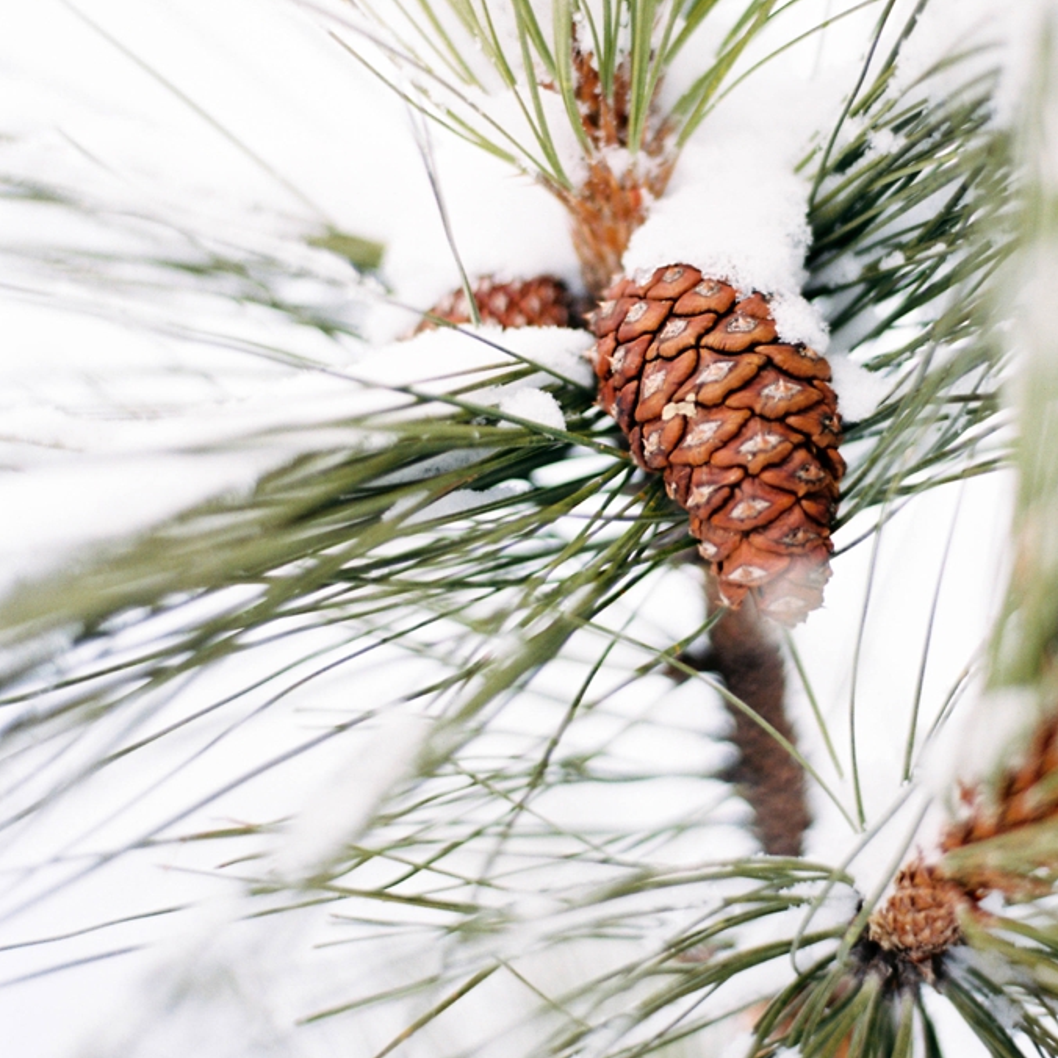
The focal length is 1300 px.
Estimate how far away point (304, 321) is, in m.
0.297
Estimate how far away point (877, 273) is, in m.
0.261
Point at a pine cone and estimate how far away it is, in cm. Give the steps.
Location: (725, 429)
Edge pixels: (651, 274), (816, 604)
Size in pixels = √((816 - 651)² + (604 - 274)²) = 369 px
True size ≈ 6.6 cm
Depth = focal length × true size / size in pixels = 1300 × 6.6 / 369 = 23.3 cm
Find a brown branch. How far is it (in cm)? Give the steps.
Location: (759, 737)
Edge pixels: (737, 609), (788, 856)
Size in pixels = √((788 - 737)² + (856 - 609)²) = 252 px
True size ≈ 5.9 cm
Depth = focal length × true size / size in pixels = 1300 × 5.9 / 252 = 30.4 cm
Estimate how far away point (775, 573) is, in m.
0.228
